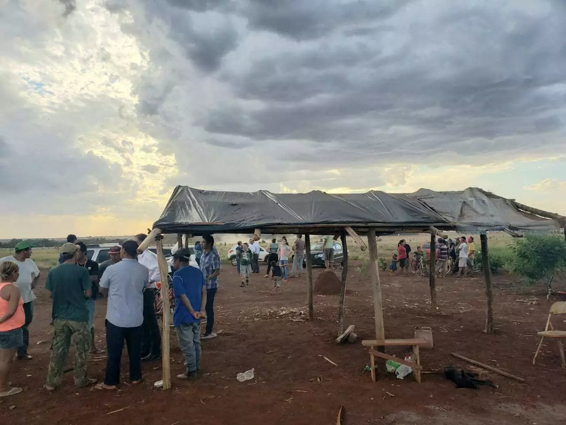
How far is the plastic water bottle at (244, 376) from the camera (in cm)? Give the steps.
Endpoints: (236, 379), (254, 373)
Physical size ≈ 29.5 cm
Apparent size = √((254 − 236)² + (379 − 373)²) = 19 px
Focal length ≈ 400 px
Depth = focal length × physical size ÷ apparent size = 400 × 29.5 ÷ 19 = 621.1 cm
